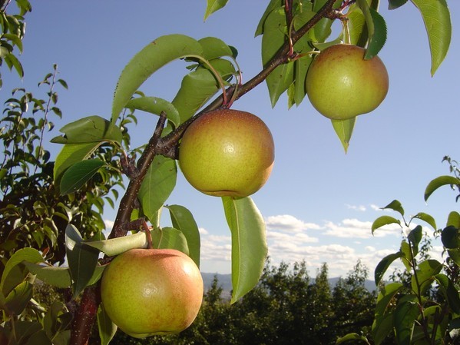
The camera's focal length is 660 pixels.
[request] Looking at this photo, what's the depth of the green pear at (152, 291)?
(A) 0.48m
(B) 0.19m
(C) 0.30m
[reply] A
[request] From the camera, how far is the green leaf at (245, 243)?
(A) 0.97m
(B) 0.50m
[reply] B
[request] How far into the scene is the spot at pixel (129, 88), counting from the camera?
(A) 0.47m
(B) 0.06m
(C) 0.12m
(D) 0.23m
[reply] A
[request] Measure how far the spot at pixel (183, 291) and the green leaf at (245, 243) are from each other.
(A) 0.12m
(B) 0.03m
(C) 0.06m
(D) 0.01m
[reply] C
